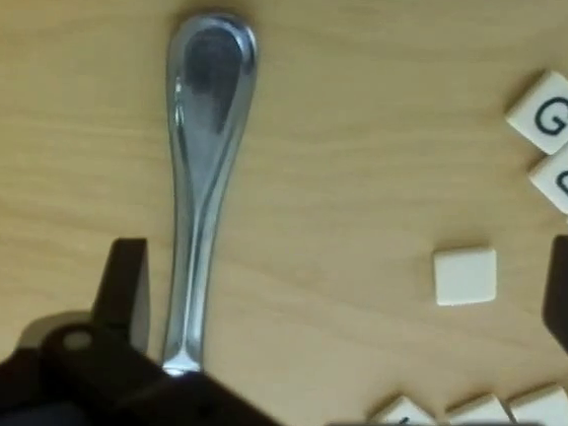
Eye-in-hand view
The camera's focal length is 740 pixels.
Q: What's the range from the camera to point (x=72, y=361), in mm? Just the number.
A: 108
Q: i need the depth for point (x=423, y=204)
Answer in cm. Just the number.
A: 23.5
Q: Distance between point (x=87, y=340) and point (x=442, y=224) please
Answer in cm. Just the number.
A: 14.9
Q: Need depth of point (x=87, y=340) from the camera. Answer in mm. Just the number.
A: 114
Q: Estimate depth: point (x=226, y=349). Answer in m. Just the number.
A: 0.256
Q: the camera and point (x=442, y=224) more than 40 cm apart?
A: nope
